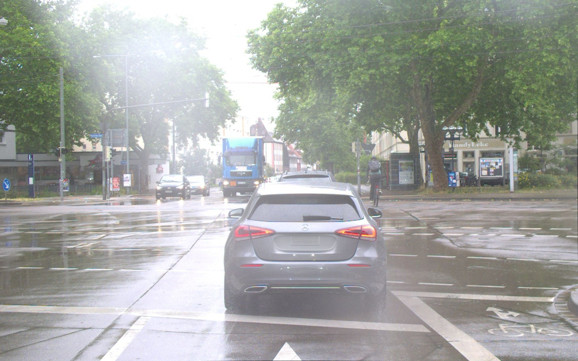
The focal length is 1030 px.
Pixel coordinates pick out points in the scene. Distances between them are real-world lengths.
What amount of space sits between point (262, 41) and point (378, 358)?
52.1 meters

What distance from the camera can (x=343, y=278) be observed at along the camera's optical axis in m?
10.4

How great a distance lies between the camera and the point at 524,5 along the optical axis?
184 feet

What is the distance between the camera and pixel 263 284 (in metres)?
10.5

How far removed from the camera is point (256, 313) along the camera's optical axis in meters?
10.4

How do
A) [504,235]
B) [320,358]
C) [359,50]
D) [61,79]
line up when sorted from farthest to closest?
1. [61,79]
2. [359,50]
3. [504,235]
4. [320,358]

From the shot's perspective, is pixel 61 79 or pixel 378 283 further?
pixel 61 79

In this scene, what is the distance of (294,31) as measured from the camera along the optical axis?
193 feet

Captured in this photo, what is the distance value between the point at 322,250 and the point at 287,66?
48.3 metres

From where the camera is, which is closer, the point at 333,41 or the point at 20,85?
the point at 333,41

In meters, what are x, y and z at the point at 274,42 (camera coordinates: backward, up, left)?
(-58.85, 7.64, 0.70)

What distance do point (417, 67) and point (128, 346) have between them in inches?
2142

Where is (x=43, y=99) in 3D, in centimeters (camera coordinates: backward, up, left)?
(-7514, 558, 1774)

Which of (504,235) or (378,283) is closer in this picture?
(378,283)

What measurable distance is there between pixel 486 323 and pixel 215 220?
2.93 metres

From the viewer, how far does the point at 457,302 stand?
10.3 metres

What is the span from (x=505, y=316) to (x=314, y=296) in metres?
2.17

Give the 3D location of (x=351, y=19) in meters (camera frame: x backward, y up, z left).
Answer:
(-59.09, 8.99, -3.71)

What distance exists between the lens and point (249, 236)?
10666 mm

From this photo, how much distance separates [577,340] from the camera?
936cm

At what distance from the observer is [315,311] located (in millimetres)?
10375

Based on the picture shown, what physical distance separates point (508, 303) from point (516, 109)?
54457 mm

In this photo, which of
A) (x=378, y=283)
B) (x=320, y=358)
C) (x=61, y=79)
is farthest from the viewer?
(x=61, y=79)
